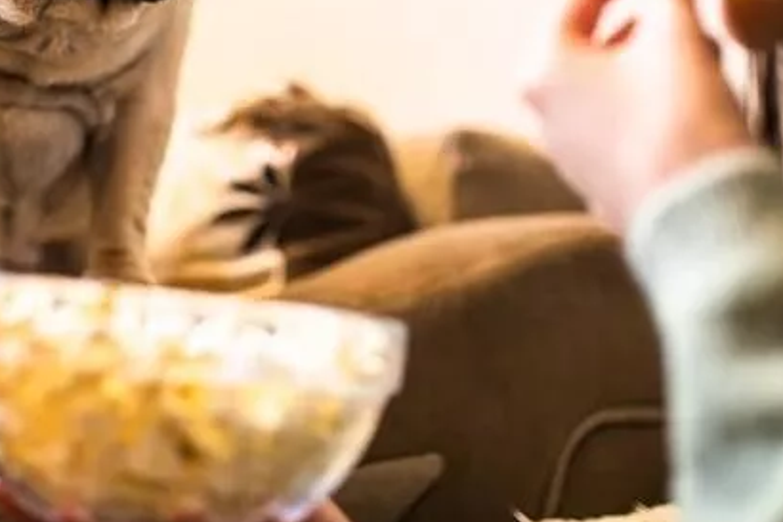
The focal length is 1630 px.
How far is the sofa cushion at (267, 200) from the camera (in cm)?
163.5
